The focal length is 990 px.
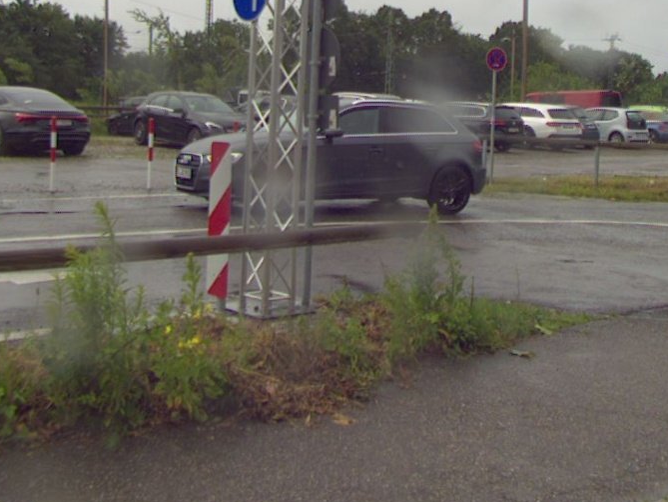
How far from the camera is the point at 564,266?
949cm

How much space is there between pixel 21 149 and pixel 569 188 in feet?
35.2

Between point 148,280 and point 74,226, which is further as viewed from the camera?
point 74,226

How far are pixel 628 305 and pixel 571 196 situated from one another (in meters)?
9.51

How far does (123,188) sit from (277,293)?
26.7 ft

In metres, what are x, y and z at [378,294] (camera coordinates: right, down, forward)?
(0.31, 0.29, 7.14)

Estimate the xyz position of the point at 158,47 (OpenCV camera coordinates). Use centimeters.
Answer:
(-503, -556, 2771)

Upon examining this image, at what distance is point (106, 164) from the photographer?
18.8 metres

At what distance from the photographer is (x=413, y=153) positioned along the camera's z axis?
1281cm

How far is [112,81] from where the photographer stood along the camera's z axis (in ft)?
149

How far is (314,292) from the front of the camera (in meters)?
7.62

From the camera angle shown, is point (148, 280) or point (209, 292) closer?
point (209, 292)

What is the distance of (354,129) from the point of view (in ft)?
42.6

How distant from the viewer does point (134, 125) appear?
2611cm

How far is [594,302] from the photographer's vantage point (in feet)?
25.6

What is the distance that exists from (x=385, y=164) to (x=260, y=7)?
6136 mm

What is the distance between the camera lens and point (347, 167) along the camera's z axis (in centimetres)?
1231

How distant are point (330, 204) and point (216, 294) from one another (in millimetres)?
6618

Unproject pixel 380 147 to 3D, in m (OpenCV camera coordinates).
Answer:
(0.59, -1.27, 12.53)

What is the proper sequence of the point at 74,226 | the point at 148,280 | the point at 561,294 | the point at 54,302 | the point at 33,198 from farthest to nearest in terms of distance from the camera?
the point at 33,198, the point at 74,226, the point at 561,294, the point at 148,280, the point at 54,302

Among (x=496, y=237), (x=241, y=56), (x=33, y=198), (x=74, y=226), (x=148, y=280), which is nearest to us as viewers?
(x=148, y=280)

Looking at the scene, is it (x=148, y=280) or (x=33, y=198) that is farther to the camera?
(x=33, y=198)

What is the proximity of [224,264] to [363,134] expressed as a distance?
6.10m
